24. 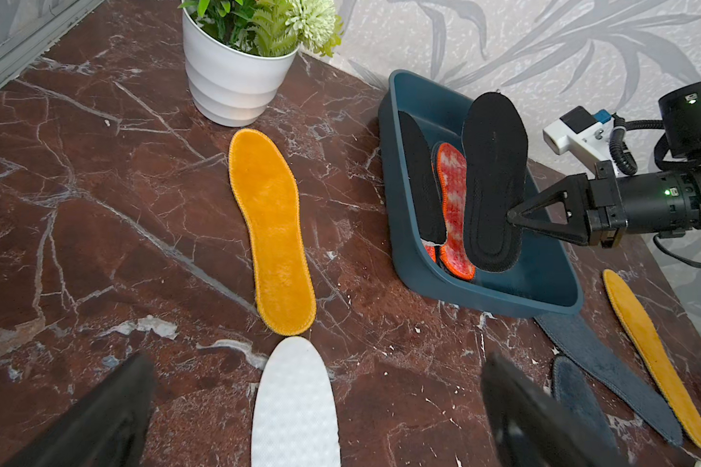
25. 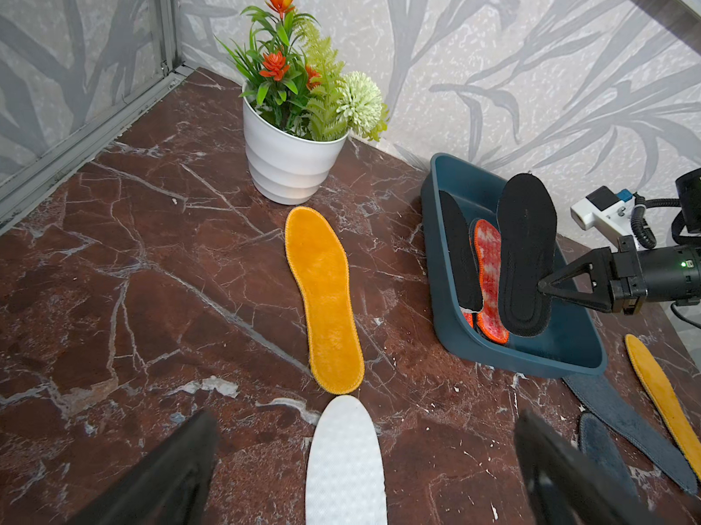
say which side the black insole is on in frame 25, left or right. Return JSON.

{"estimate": "right"}

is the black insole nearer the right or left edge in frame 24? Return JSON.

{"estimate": "right"}

